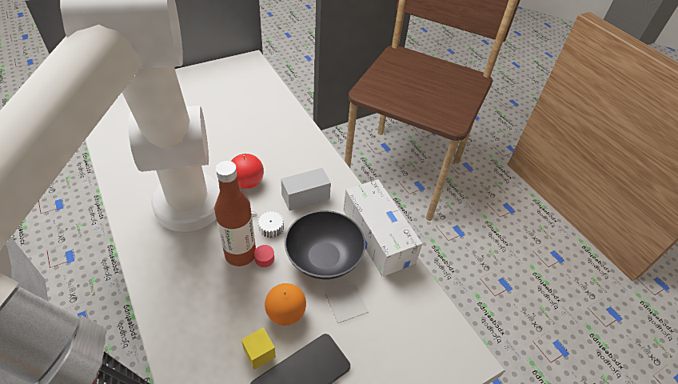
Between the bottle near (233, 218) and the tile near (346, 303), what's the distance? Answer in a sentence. The bottle near (233, 218) and the tile near (346, 303) are 25.1 cm apart.
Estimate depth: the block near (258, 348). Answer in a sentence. The camera sees the block near (258, 348) at a depth of 71.6 cm.
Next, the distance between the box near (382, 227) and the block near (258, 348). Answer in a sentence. The box near (382, 227) and the block near (258, 348) are 30.4 cm apart.
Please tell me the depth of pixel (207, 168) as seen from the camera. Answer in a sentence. The camera sees pixel (207, 168) at a depth of 101.8 cm.
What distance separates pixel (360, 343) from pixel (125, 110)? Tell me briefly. Straight-line distance, pixel (360, 343) to pixel (125, 110): 80.8 cm.
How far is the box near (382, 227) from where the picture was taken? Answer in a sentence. From the look of it, the box near (382, 227) is 85.2 cm from the camera.
